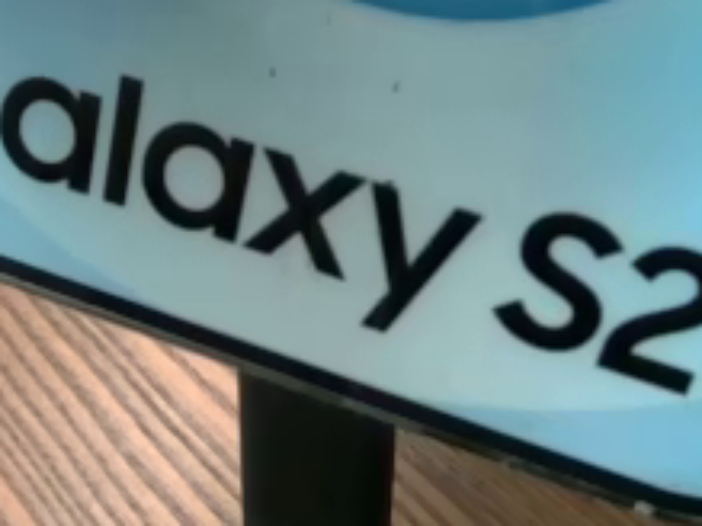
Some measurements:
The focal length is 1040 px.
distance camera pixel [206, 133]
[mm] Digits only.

65

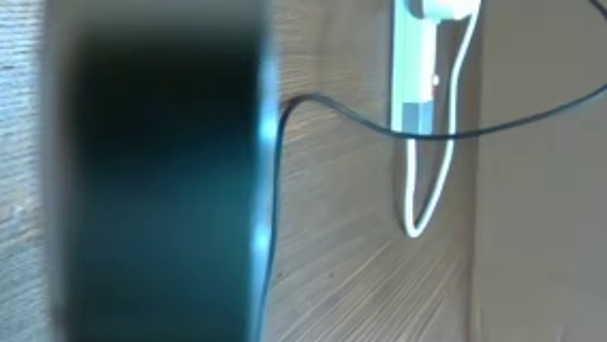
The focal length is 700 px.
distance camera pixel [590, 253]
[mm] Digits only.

950

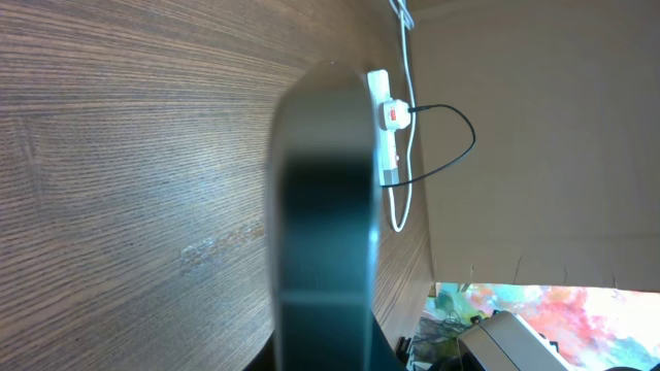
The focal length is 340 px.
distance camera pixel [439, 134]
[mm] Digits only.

909

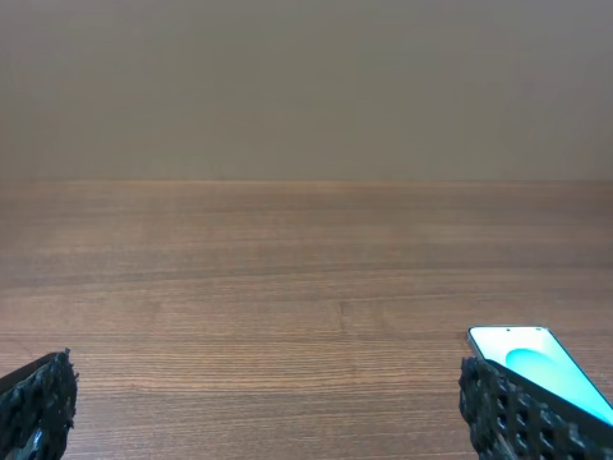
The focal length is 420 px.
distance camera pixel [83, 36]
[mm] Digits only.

502

